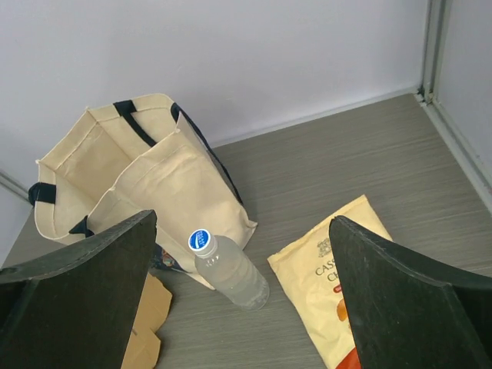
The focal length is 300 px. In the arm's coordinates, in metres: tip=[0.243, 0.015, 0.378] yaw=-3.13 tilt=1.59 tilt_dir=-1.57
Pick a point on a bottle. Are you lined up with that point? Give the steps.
Bottle: at (221, 261)
Going straight down, the gripper lands at: (336, 357)
Gap right in the picture ~ -0.104 m
Gap up in the picture ~ 0.087 m
Picture right, in the arm's axes = (cos(yaw), sin(yaw)) = (cos(-3.13), sin(-3.13)) = (-1.000, -0.012)
Picture up, in the arm's axes = (-sin(yaw), cos(yaw)) = (0.012, -1.000)
Move = gap right * picture right + gap up * picture up = -0.104 * (-1.000, -0.012) + 0.087 * (0.012, -1.000) = (0.105, -0.086) m
Target = tip + move = (0.243, 0.015) + (0.105, -0.086) = (0.348, -0.071) m
Distance to move = sqrt(0.105**2 + (-0.086)**2) = 0.136 m
Lined up (within 0.02 m)? 0.136 >= 0.02, so no
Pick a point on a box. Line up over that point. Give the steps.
Box: at (144, 344)
Going straight down, the gripper lands at: (336, 357)
Gap right in the picture ~ -0.294 m
Gap up in the picture ~ 0.035 m
Picture right, in the arm's axes = (cos(yaw), sin(yaw)) = (cos(-3.13), sin(-3.13)) = (-1.000, -0.012)
Picture up, in the arm's axes = (-sin(yaw), cos(yaw)) = (0.012, -1.000)
Move = gap right * picture right + gap up * picture up = -0.294 * (-1.000, -0.012) + 0.035 * (0.012, -1.000) = (0.294, -0.031) m
Target = tip + move = (0.243, 0.015) + (0.294, -0.031) = (0.537, -0.016) m
Distance to move = sqrt(0.294**2 + (-0.031)**2) = 0.296 m
Lined up already (within 0.02 m)? 0.296 >= 0.02, so no
